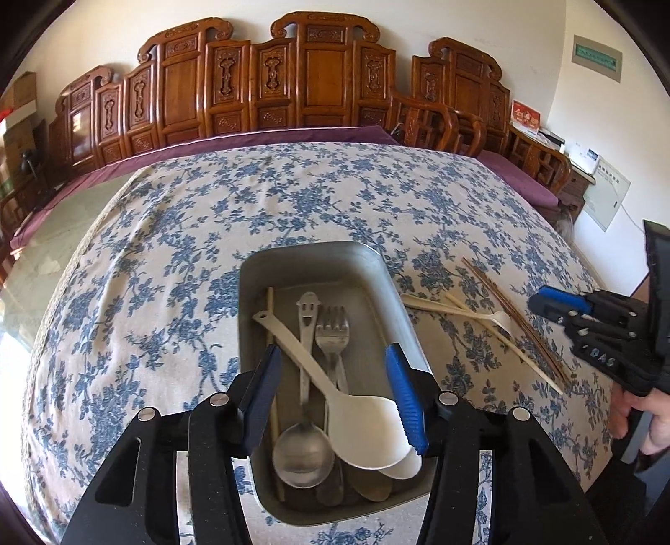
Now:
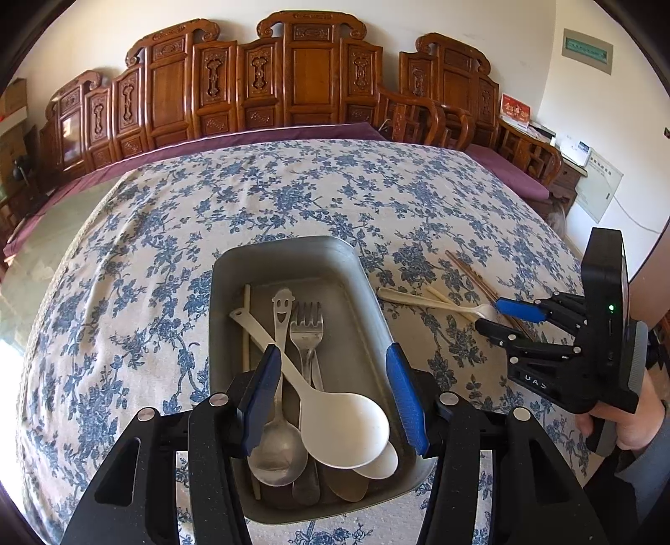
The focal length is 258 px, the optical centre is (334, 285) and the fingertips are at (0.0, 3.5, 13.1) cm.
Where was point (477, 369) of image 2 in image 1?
[492, 374]
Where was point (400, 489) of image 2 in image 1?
[422, 489]
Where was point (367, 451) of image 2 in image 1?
[393, 452]
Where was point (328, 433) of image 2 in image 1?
[353, 435]
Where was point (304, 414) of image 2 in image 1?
[331, 417]
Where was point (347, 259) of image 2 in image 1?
[371, 265]
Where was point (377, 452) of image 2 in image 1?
[403, 453]
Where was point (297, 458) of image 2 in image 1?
[324, 460]
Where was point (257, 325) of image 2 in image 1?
[283, 328]
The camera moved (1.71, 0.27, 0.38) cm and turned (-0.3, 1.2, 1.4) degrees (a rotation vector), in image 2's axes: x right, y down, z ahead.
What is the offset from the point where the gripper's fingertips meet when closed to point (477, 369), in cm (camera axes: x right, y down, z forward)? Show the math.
In image 1: (492, 374)
Lens distortion: too large to triangulate
Estimated depth ~ 20.7 cm
Right of the camera ~ 13.5 cm
Down from the camera ~ 7.9 cm
From the fingertips = (right, down, depth) - fingertips = (13.5, 7.9, 20.7) - (0.0, 3.5, 13.1) = (13.5, 4.4, 7.6) cm
Between the fingers? no
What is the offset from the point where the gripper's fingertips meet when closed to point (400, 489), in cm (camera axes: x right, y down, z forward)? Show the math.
In image 1: (422, 489)
Lens distortion: too large to triangulate
Estimated depth ~ 11.2 cm
Right of the camera ~ 3.8 cm
Down from the camera ~ 11.9 cm
From the fingertips = (right, down, depth) - fingertips = (3.8, 11.9, 11.2) - (0.0, 3.5, 13.1) = (3.8, 8.4, -1.9) cm
Between the fingers? no
